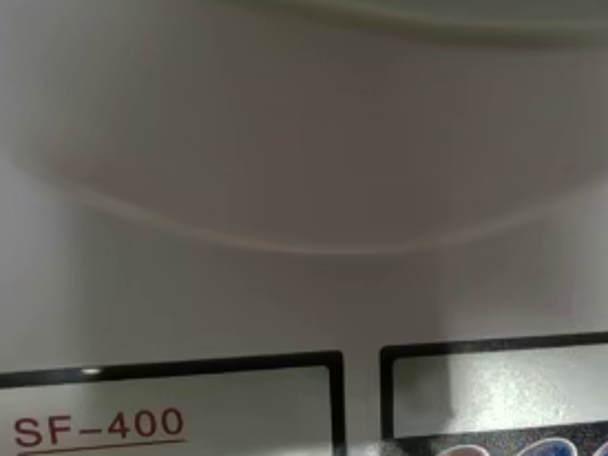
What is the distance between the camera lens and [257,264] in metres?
0.10

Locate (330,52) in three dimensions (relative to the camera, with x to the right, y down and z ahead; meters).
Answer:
(0.003, -0.020, 0.085)

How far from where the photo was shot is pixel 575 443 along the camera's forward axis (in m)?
0.11

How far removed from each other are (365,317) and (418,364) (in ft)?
0.04

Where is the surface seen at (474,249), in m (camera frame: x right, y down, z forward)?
(0.025, 0.003, 0.102)

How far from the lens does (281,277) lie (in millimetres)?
102

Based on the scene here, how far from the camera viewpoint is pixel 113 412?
4.15 inches

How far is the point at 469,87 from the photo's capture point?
3.43 inches

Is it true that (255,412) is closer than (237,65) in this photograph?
No

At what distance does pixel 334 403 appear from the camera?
0.348ft

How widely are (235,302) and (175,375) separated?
13 mm

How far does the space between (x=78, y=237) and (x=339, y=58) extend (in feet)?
0.14

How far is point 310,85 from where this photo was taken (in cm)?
8.6

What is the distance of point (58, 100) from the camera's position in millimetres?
86

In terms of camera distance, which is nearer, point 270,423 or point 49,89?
point 49,89

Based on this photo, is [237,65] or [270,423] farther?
[270,423]

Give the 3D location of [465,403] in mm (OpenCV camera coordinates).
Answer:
(25, 27, 106)

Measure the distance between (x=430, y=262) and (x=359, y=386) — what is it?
2.1 cm

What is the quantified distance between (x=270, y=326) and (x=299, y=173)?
0.03 meters

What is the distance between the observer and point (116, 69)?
0.09 meters
